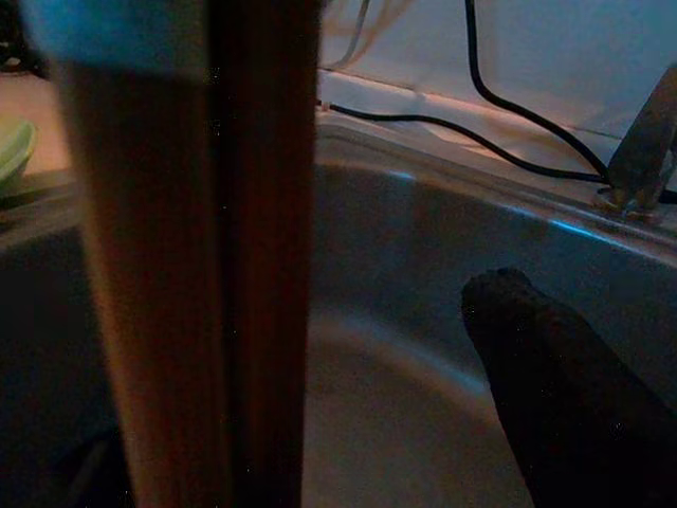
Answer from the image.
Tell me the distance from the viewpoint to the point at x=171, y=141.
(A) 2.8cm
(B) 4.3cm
B
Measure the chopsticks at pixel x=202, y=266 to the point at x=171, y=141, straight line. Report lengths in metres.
0.014m
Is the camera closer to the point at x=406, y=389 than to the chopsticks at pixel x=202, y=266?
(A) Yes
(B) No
B
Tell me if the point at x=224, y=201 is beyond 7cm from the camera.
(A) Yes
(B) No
B
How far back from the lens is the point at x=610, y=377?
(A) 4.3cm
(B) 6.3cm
B
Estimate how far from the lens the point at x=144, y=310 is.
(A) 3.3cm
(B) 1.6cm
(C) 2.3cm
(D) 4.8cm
D
